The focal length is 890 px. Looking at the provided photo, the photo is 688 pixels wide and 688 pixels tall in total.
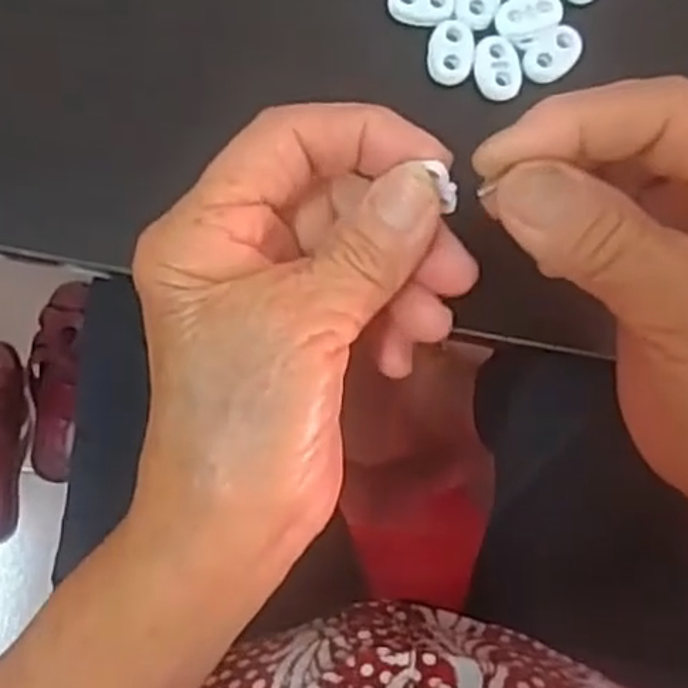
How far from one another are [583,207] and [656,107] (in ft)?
0.090

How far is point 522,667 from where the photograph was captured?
365 mm

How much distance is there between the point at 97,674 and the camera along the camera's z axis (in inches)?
8.90

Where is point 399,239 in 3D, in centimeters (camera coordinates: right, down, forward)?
(1.3, -2.7, 22.7)

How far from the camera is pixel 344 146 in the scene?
0.739 ft

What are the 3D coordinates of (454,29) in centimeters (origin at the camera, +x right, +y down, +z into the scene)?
(3.7, -10.7, 30.6)

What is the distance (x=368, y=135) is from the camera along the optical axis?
22.5cm

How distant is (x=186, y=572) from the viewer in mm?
212

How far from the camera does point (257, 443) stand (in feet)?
0.676

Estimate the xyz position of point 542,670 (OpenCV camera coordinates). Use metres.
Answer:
(0.081, 0.135, 0.374)

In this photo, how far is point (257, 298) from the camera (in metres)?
0.210

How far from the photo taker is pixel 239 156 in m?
0.218

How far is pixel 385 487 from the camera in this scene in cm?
79.3
